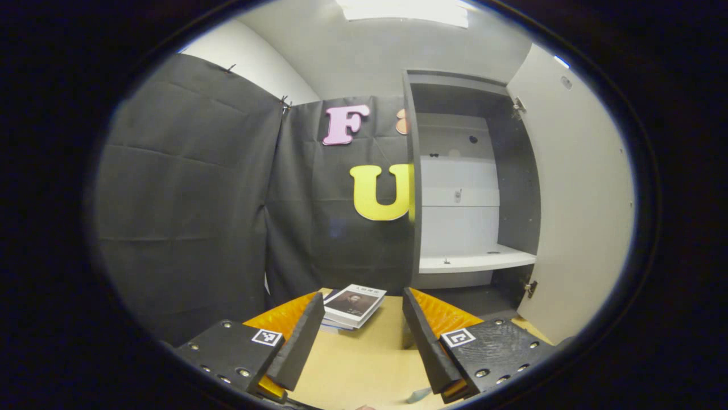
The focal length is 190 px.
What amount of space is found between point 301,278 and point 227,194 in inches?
28.34

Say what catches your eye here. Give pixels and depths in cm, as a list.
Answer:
- pale shelf (475, 262): 38.6 cm

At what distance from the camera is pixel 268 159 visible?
1.08m

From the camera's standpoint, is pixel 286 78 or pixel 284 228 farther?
pixel 286 78

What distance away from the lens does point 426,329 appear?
0.08 metres

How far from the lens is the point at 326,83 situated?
2334 mm

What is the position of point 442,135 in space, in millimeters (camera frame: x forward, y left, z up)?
(698, -355, 364)

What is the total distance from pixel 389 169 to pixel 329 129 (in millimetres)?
529

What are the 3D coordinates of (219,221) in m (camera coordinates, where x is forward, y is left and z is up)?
(0.698, 0.710, -0.083)

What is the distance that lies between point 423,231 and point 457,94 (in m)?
0.62

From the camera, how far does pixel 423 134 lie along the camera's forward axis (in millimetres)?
720

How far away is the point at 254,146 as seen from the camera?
94.5cm

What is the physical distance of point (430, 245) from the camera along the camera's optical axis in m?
0.67

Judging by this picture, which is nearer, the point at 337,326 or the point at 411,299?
the point at 411,299

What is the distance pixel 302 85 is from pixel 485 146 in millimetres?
2804

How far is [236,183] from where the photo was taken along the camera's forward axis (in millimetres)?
827

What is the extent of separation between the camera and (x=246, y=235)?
0.87 meters
